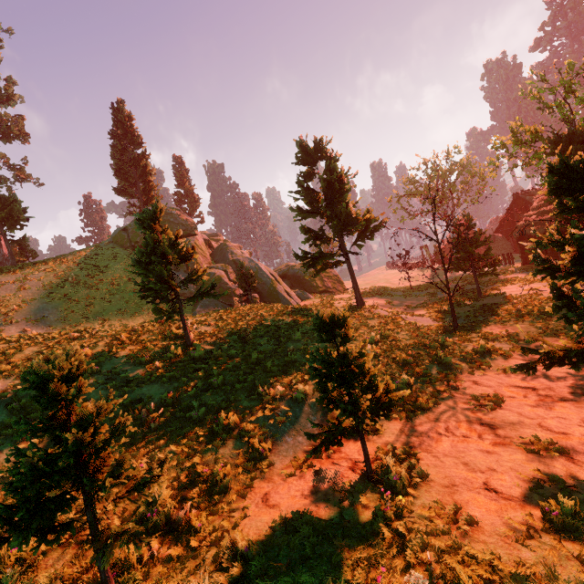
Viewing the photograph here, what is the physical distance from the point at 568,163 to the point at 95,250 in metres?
30.5

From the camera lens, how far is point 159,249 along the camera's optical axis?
35.5 feet

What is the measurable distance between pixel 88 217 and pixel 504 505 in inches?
3236

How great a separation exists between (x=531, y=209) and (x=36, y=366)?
37.8m

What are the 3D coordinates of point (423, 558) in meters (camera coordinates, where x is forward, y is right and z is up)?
(4.03, 1.82, -3.68)

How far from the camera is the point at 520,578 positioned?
142 inches

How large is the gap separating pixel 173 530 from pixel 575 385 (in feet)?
37.7

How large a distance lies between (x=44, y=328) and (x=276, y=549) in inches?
813

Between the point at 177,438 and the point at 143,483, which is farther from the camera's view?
the point at 177,438

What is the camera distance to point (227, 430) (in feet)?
25.8

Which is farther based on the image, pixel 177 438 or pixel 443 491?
pixel 177 438

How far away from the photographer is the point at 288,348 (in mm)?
12844

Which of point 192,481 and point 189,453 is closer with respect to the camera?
point 192,481

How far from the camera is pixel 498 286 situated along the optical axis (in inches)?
898

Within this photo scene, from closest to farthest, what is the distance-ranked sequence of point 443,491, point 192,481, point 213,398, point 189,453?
1. point 443,491
2. point 192,481
3. point 189,453
4. point 213,398

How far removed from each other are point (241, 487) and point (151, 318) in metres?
18.0

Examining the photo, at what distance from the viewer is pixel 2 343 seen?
1256 centimetres

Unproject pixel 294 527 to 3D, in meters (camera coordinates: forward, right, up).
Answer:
(4.90, 0.04, -3.96)

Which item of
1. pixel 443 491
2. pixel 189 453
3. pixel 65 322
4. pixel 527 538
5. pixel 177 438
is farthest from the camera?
pixel 65 322

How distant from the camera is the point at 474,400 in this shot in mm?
8844

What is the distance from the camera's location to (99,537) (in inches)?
158

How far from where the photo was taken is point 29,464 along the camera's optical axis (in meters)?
3.51

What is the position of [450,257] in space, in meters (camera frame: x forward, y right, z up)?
(14.44, 7.83, 1.69)
